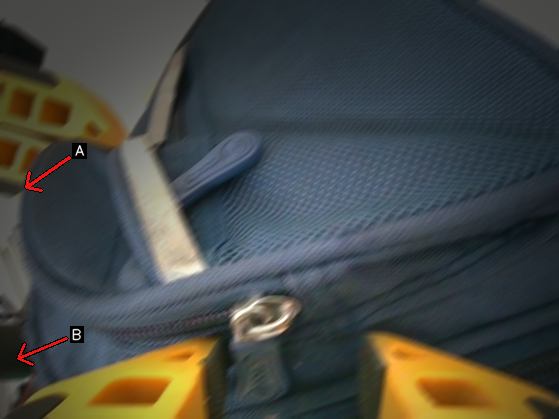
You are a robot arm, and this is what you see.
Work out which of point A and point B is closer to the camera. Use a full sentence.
The nearer to the camera, of point A and point B, is point A.
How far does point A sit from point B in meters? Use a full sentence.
In the real scene, point B and point A are separated by 0.419m, point to point.
